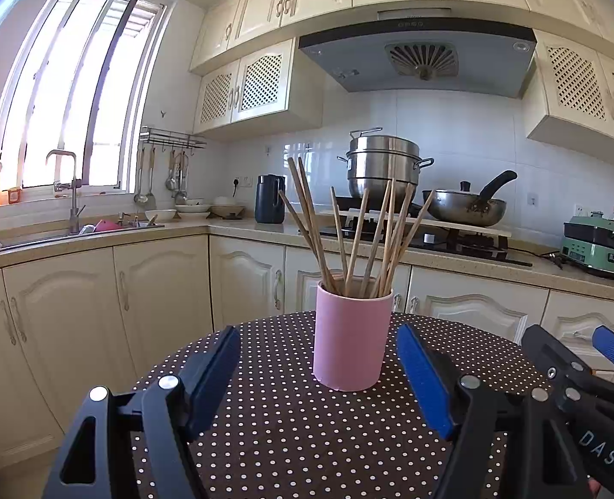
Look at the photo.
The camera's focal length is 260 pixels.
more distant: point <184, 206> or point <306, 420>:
point <184, 206>
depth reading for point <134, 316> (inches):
31.1
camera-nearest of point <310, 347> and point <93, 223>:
point <310, 347>
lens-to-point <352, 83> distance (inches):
44.7
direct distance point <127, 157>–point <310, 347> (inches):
58.5
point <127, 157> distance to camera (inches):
46.7
